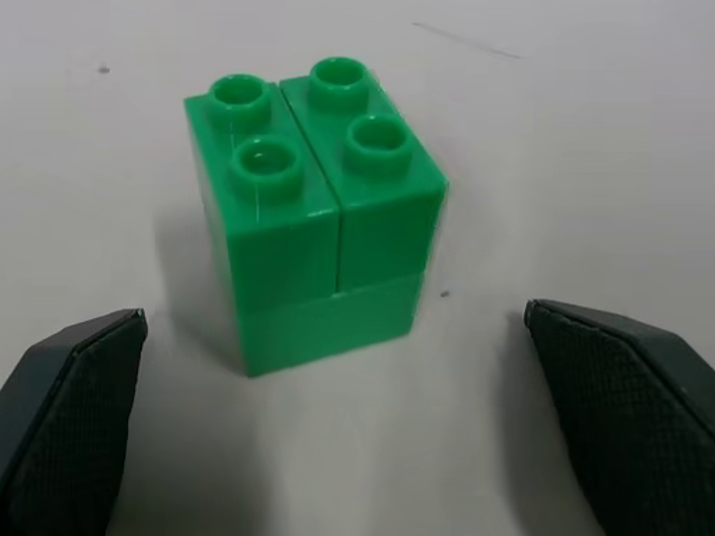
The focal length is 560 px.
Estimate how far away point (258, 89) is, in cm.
9.1
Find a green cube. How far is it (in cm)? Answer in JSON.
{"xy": [384, 180], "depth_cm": 8.1}
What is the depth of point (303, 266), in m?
0.084
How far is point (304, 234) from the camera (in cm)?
7.9
